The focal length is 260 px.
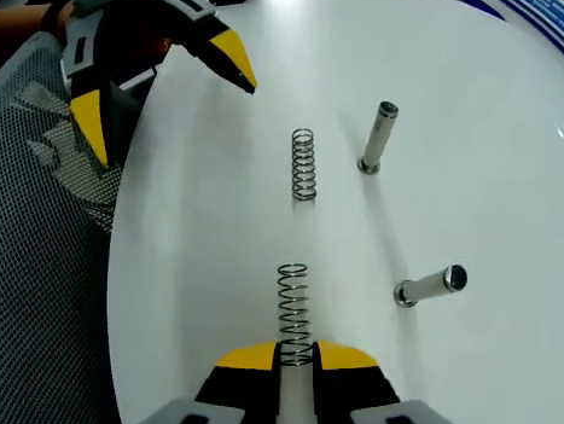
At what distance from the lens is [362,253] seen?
0.493 feet

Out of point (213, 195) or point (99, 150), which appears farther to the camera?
point (213, 195)

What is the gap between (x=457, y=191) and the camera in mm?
164

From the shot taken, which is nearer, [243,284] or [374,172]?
[243,284]

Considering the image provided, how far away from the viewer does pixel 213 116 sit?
0.208 m

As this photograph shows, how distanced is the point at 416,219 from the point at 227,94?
0.194 metres

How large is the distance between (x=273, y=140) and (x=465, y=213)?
158 millimetres

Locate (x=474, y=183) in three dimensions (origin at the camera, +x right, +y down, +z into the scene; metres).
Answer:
(0.157, -0.026, 0.166)

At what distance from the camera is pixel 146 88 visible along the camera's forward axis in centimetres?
24.7

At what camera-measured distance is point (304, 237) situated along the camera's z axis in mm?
157

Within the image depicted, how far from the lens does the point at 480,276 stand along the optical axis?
0.446ft

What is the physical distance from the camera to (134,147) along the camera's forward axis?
0.666 feet

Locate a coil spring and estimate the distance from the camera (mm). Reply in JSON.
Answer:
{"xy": [291, 308], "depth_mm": 140}

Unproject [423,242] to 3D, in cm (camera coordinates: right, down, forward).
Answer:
(9.3, 1.9, 15.0)

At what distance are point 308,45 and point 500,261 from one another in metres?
0.293

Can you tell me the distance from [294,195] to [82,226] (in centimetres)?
18.1

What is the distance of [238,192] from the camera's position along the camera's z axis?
174mm

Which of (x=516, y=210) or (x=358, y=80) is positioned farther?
(x=358, y=80)
